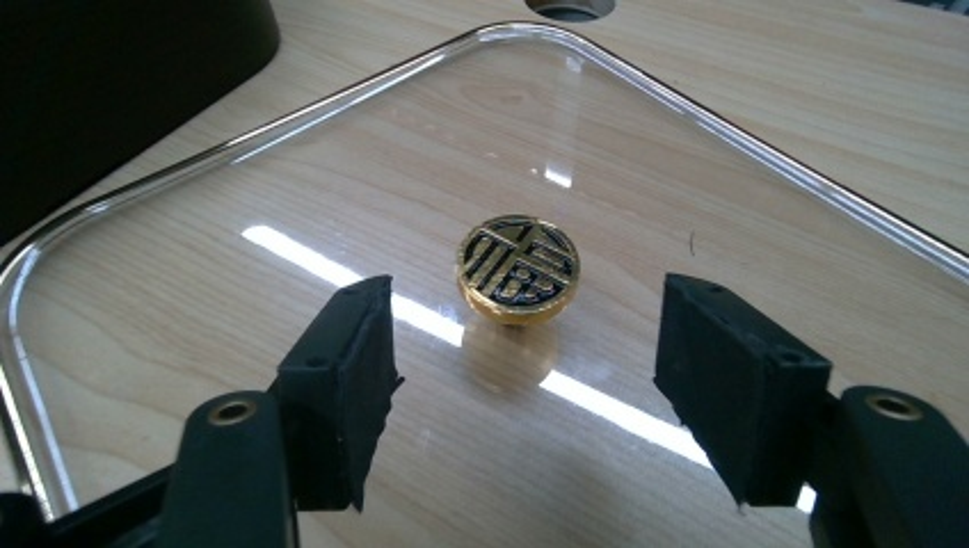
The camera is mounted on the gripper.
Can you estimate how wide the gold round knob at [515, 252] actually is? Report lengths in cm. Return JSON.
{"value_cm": 3.2}
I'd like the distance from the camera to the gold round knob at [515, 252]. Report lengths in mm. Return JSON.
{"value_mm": 133}
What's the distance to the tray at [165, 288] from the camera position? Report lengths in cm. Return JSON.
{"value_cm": 16.0}
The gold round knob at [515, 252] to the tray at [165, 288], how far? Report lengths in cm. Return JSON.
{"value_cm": 11.5}
